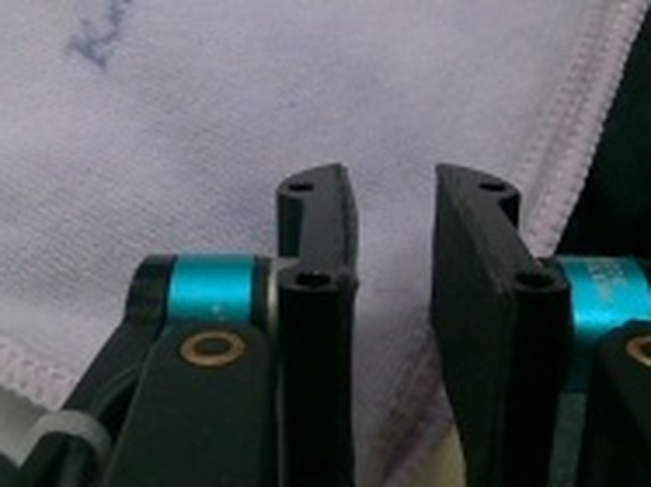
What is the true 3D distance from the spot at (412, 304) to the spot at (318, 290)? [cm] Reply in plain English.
The distance of the spot at (412, 304) from the spot at (318, 290) is about 3.6 centimeters.

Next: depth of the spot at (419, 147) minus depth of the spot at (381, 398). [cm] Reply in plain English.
The difference in camera distance, the spot at (419, 147) minus the spot at (381, 398), is 2.3 centimeters.

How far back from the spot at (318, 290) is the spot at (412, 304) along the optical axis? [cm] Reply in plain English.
The distance from the camera to the spot at (412, 304) exceeds that to the spot at (318, 290) by 3.3 centimeters.

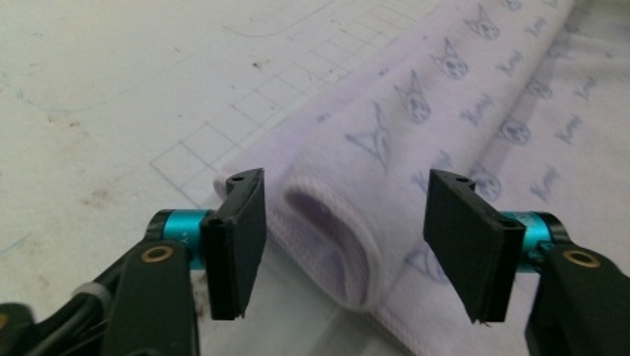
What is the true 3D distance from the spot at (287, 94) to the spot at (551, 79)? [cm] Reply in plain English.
The distance of the spot at (287, 94) from the spot at (551, 79) is about 20.5 centimeters.

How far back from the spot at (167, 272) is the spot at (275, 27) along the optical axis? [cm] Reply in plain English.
The distance from the camera to the spot at (275, 27) exceeds that to the spot at (167, 272) by 19.2 centimeters.

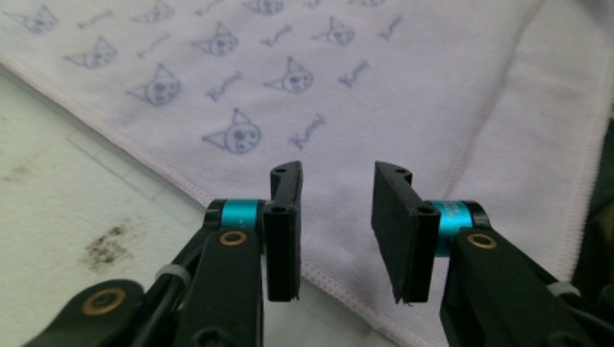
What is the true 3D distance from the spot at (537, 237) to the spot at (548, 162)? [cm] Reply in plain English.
The distance of the spot at (537, 237) from the spot at (548, 162) is about 5.1 centimeters.

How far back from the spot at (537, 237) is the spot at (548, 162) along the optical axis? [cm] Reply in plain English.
The distance from the camera to the spot at (548, 162) exceeds that to the spot at (537, 237) by 2.4 centimeters.

